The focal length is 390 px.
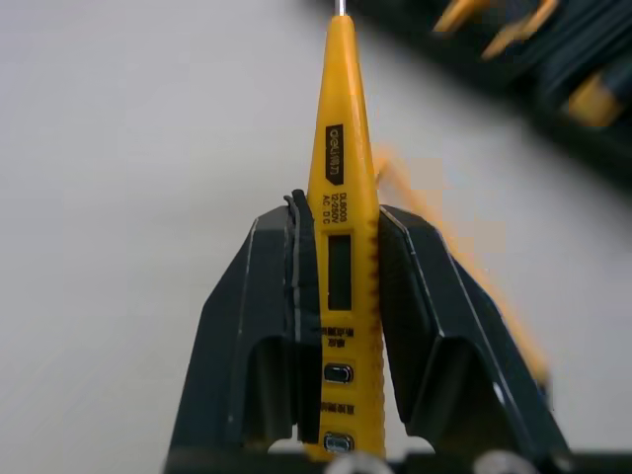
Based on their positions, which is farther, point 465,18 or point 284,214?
point 465,18

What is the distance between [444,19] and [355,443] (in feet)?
0.813

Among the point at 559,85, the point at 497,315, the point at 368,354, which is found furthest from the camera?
the point at 559,85

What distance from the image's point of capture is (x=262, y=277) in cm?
6.4

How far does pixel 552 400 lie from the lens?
0.497ft

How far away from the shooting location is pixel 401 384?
0.069m

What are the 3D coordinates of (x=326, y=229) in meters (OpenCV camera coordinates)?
(0.002, -0.002, 0.088)

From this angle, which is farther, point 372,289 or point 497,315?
point 372,289

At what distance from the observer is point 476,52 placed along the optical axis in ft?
0.731

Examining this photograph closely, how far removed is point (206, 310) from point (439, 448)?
0.046m

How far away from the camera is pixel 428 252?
0.222 feet

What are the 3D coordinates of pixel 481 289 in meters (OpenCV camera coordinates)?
(0.027, 0.009, 0.064)

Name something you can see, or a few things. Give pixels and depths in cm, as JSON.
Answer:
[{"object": "yellow tester pen", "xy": [340, 189], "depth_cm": 8.9}]

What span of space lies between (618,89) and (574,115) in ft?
0.085

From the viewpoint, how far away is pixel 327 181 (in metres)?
0.090

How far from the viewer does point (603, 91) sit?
0.637 ft

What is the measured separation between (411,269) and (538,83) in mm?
192

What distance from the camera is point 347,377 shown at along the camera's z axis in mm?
83
